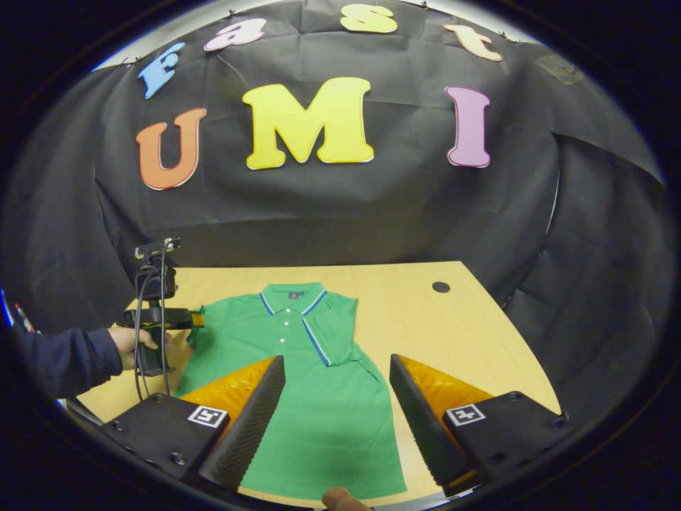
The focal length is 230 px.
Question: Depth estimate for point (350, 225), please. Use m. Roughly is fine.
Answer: 0.67

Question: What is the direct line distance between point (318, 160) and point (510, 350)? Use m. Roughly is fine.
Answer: 0.72

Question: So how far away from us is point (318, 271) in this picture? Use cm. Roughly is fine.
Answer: 71

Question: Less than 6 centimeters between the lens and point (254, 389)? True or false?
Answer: False.

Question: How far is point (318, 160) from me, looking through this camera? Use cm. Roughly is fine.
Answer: 57

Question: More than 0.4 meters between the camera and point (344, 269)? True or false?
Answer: True.

